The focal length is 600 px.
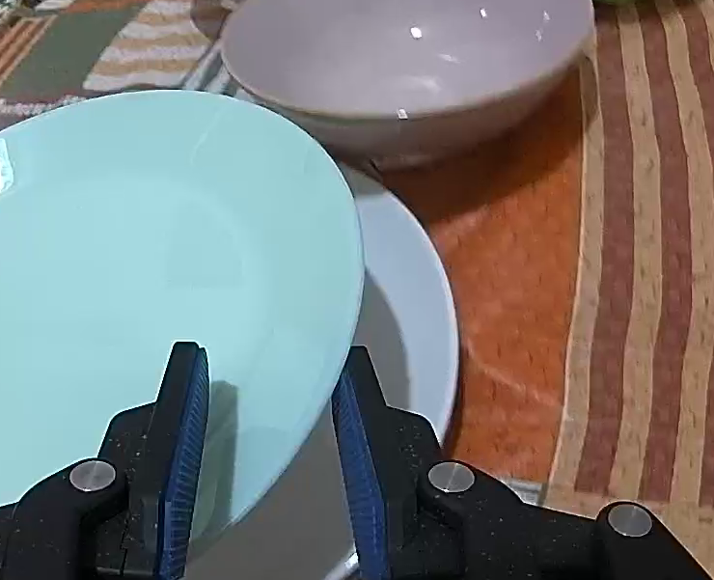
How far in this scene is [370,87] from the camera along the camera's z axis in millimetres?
272

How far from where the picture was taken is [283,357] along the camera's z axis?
12.9 centimetres

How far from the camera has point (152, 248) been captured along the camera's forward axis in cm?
16.4

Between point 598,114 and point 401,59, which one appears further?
point 401,59

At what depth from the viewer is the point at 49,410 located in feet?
0.467

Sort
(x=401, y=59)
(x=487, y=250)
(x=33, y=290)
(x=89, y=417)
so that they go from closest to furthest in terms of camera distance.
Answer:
(x=89, y=417), (x=33, y=290), (x=487, y=250), (x=401, y=59)

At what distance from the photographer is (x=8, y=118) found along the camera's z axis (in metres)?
0.360

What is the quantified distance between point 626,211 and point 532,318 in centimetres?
5.7

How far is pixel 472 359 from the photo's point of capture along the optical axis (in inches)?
7.67

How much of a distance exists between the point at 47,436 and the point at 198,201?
3.14 inches

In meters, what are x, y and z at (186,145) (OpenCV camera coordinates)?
(-0.053, -0.045, 0.176)

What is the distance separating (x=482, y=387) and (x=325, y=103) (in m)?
0.153

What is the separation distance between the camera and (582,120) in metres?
0.229

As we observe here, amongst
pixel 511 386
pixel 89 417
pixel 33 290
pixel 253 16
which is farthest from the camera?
pixel 253 16

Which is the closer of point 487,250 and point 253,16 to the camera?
point 487,250

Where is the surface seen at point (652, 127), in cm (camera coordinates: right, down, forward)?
(12.6, -6.3, 22.2)

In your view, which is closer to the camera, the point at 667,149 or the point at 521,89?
the point at 521,89

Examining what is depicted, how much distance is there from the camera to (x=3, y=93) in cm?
37.9

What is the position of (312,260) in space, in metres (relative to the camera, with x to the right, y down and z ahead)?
(-0.011, -0.007, 0.141)

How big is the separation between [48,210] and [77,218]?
1.3 cm

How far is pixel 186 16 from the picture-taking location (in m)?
0.357

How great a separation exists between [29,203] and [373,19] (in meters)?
0.187

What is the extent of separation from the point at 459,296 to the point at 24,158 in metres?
0.161
